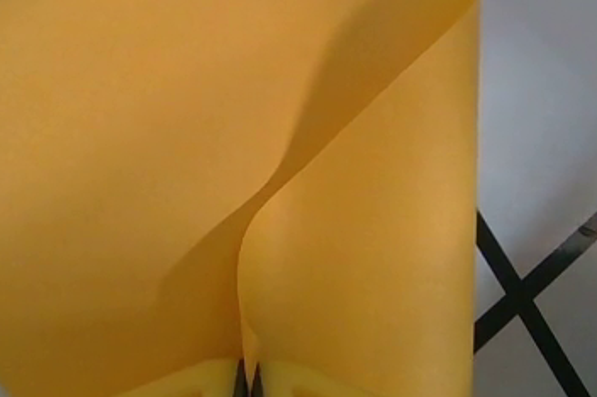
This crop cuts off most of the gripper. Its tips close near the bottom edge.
Which direction and how far sideways to align the fingertips with the orange-yellow paper sheet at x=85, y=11? In centimetres, please. Answer: left: 2.4
Which vertical way does the arm shift, in its camera's picture, to aim straight at the orange-yellow paper sheet? Answer: up
How far away from the viewer does the orange-yellow paper sheet sit? In centimetres, please. Answer: 9.6
